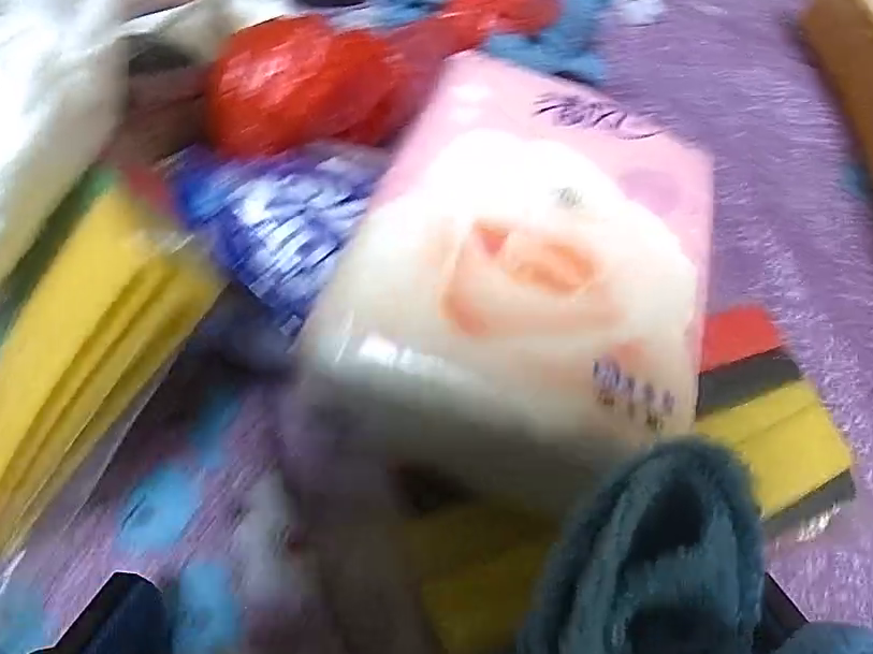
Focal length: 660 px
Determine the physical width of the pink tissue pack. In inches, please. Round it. 2
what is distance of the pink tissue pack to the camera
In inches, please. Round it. 4
